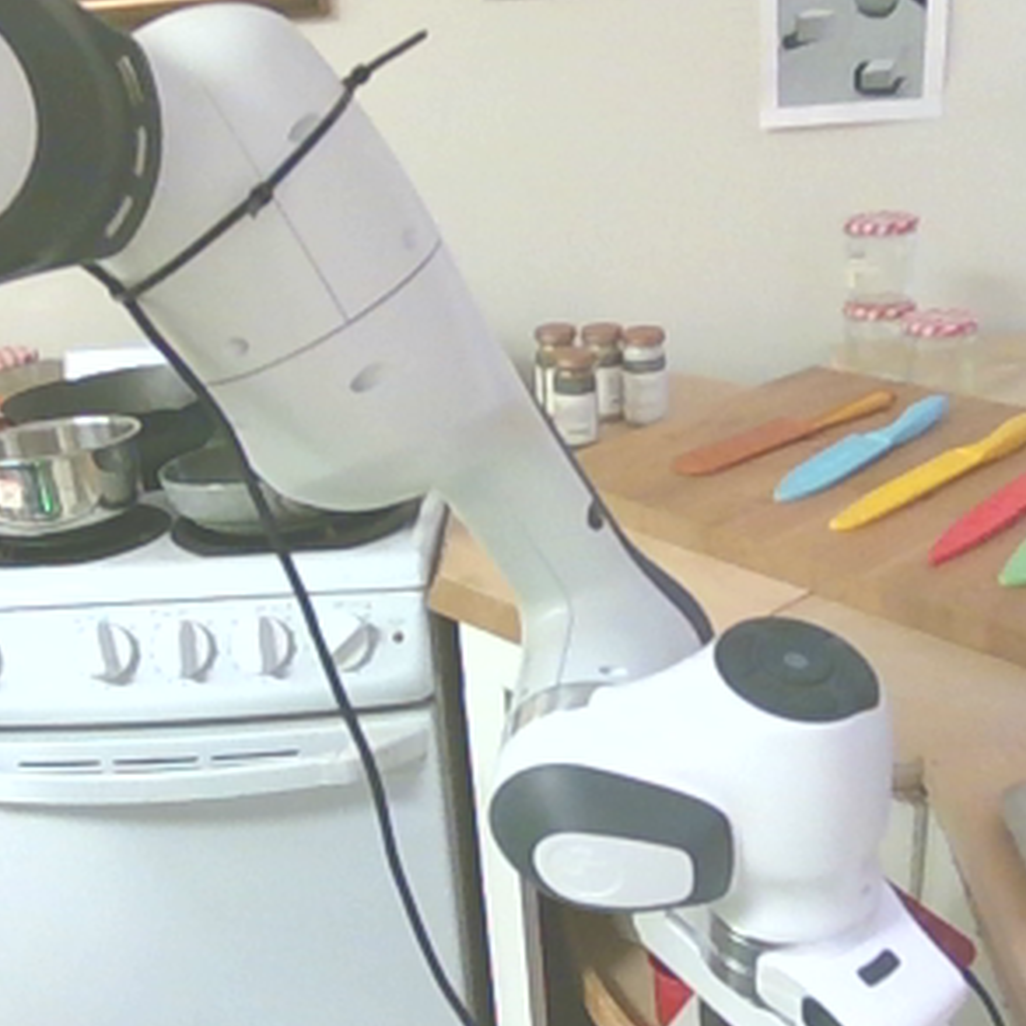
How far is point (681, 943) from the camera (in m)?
0.734
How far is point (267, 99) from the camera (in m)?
0.443
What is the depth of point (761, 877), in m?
0.597
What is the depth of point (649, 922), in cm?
75.6
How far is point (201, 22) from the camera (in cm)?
44.7
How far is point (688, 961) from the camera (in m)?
0.735
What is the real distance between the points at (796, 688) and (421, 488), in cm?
17.5
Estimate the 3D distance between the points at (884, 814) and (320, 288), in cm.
33.0
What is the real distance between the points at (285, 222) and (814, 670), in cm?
28.1
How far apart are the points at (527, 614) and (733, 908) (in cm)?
17.1
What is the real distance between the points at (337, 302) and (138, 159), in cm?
8.1
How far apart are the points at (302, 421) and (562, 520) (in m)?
0.188
